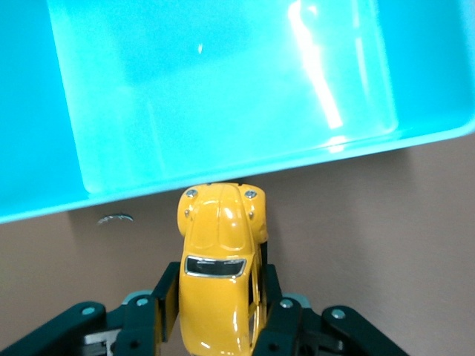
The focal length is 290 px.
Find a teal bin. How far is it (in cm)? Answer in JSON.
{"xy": [136, 98], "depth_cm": 28.6}
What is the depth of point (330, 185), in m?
0.248
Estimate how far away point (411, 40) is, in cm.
17.6
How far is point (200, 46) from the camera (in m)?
0.267
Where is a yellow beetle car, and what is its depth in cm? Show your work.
Pixel: (221, 215)
Endpoints: (180, 270), (260, 268)
Size in pixels = sqrt((260 - 180)^2 + (270 - 268)^2) = 80 px
Physical size ≈ 4.0 cm
Distance = focal length * physical size / size in pixels = 290 * 4.0 / 80 = 14.5 cm
